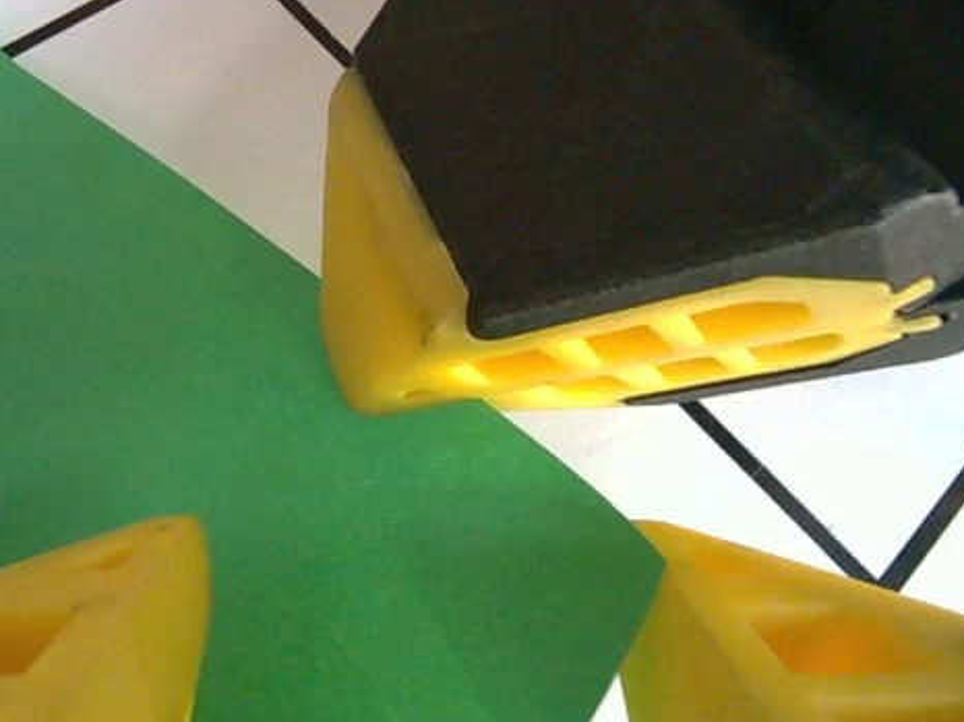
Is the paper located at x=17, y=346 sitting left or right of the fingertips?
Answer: Left.
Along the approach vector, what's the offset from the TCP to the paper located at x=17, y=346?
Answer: 2.4 inches.
